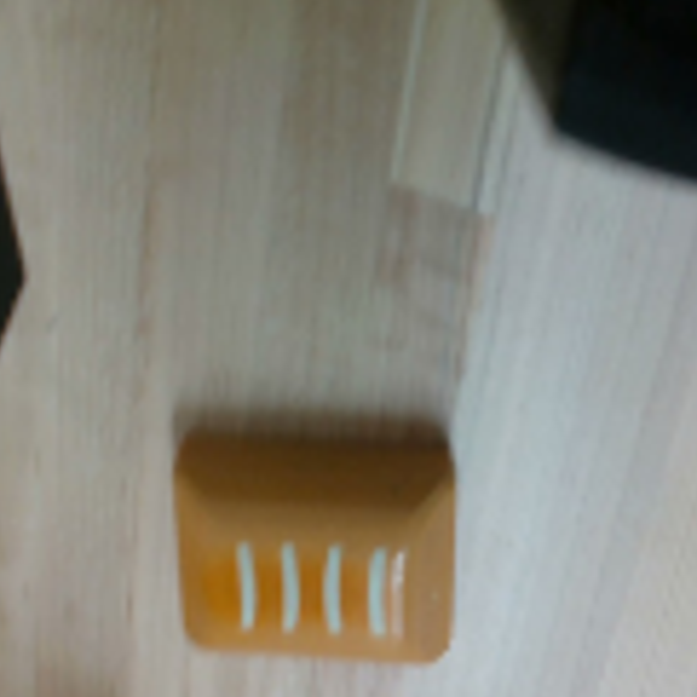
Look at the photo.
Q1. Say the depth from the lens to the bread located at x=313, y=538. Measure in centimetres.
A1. 22.3

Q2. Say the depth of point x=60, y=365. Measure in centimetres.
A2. 23.5

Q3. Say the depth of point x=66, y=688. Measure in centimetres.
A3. 27.3

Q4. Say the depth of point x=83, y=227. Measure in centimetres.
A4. 22.1

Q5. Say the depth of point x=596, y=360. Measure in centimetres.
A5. 22.4

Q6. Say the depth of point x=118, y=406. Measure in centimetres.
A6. 23.7

